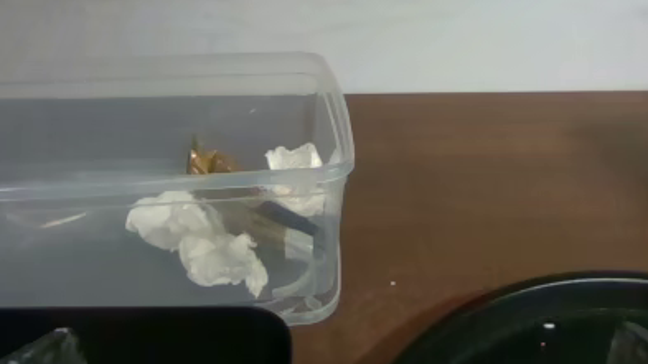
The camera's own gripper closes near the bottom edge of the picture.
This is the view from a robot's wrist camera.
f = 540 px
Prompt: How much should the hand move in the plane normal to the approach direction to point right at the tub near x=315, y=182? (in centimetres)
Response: left by 1.7 / down by 5.5

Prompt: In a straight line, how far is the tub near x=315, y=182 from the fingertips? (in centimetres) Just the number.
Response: 18.0

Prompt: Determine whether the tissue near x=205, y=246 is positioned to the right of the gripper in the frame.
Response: Nope

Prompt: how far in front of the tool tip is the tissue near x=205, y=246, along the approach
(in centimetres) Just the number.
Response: 17.3

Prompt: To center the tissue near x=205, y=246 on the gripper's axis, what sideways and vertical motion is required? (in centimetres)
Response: left by 7.9 / down by 9.6

